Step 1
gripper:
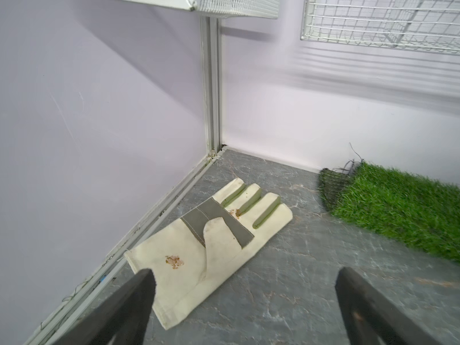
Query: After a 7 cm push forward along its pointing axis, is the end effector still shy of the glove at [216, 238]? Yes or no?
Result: yes
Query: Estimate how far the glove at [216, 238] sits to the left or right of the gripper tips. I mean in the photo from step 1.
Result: 3.9 cm to the left
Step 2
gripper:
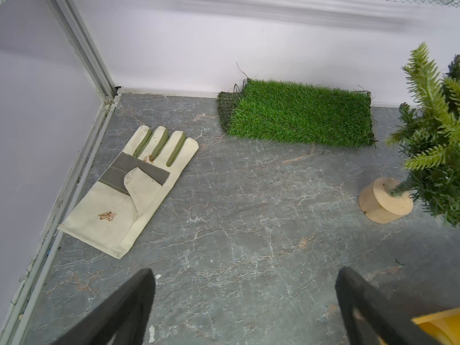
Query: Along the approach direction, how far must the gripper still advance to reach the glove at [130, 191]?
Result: 24.8 cm
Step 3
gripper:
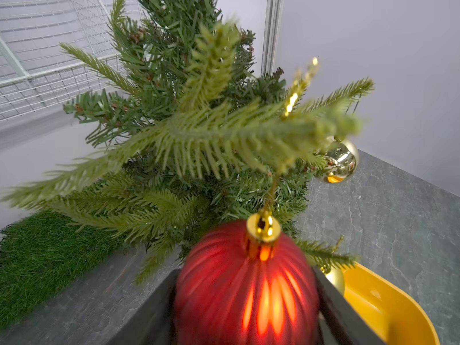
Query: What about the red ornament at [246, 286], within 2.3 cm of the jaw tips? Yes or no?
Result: no
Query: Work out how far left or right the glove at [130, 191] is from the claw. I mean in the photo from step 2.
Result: 20.9 cm to the left
